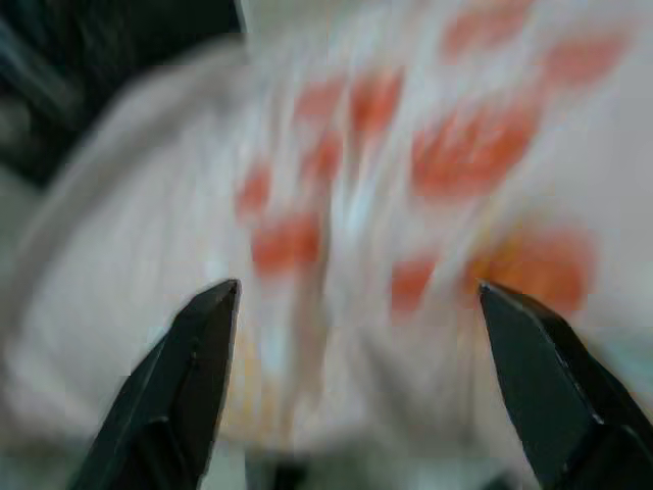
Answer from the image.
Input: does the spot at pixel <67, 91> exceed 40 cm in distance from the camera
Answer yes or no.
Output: yes
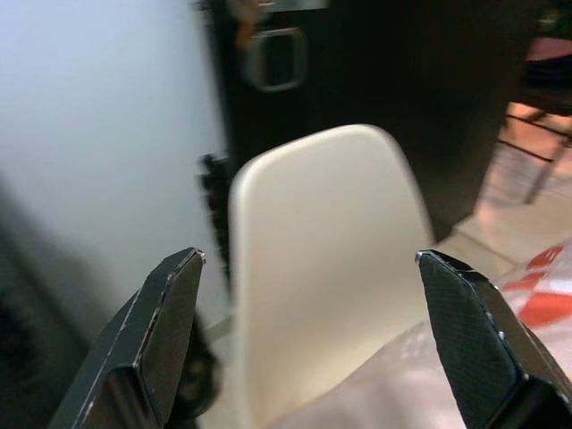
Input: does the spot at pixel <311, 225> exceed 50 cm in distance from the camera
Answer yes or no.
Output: no
